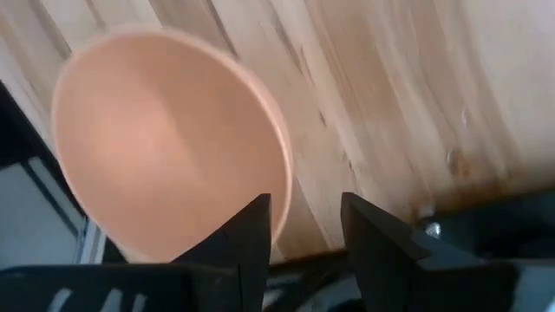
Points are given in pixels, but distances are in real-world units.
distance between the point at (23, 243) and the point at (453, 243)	17.8 inches
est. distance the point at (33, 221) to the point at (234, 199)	11.1 inches
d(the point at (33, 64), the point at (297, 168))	10.2 inches
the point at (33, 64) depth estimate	10.1 inches
